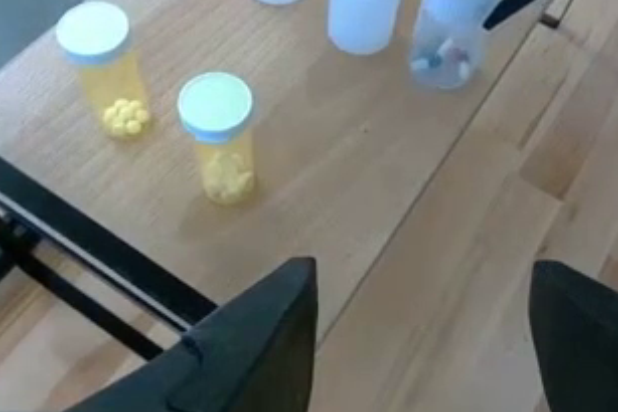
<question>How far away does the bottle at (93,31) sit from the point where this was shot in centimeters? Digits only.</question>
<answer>24.5</answer>
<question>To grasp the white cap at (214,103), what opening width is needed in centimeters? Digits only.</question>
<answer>2.6</answer>
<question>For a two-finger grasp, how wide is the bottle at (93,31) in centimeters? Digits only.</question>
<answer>2.5</answer>
